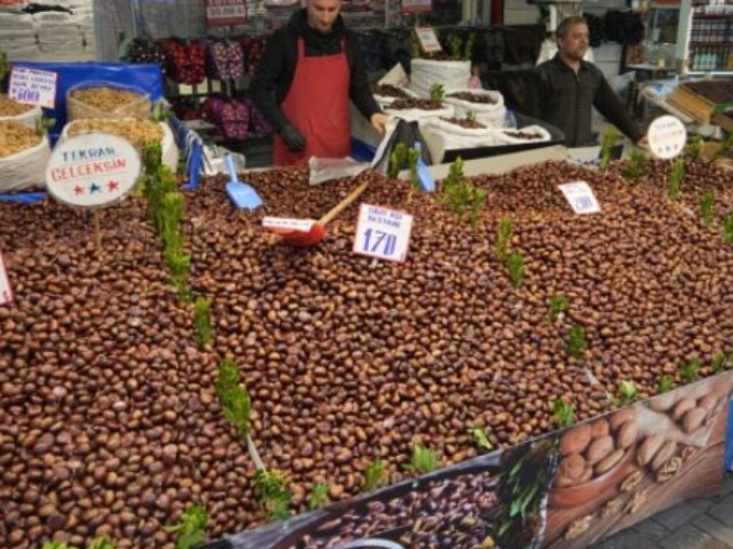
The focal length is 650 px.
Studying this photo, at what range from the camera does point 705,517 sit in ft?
7.85

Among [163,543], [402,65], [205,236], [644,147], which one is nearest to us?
[163,543]

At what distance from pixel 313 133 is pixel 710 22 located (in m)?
7.63

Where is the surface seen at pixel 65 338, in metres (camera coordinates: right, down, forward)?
(-0.78, 0.17, 1.72)

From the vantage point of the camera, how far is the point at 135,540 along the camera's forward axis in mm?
1432

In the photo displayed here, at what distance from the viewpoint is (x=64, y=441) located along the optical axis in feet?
5.03

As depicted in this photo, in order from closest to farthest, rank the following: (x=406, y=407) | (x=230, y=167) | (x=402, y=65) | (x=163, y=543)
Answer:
(x=163, y=543)
(x=406, y=407)
(x=230, y=167)
(x=402, y=65)

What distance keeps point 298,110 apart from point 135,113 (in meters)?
1.00

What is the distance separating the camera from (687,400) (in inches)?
82.4

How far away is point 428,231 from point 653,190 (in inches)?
53.8

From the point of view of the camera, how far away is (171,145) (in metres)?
3.06

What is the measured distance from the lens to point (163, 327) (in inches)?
73.1

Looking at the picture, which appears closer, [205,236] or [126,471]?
[126,471]

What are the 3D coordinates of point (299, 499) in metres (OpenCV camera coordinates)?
(-0.16, 0.54, 1.57)

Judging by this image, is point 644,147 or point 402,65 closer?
point 644,147

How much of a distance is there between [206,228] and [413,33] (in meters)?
4.23

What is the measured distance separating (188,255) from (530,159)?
2176mm

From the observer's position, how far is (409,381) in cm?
192

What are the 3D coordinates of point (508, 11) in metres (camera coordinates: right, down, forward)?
(1.61, -2.99, 7.31)

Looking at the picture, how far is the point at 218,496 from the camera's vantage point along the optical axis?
5.10 feet

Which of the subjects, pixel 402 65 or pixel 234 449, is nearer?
pixel 234 449

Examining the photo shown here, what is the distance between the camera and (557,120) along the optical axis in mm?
4656

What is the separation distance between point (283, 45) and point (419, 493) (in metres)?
2.91
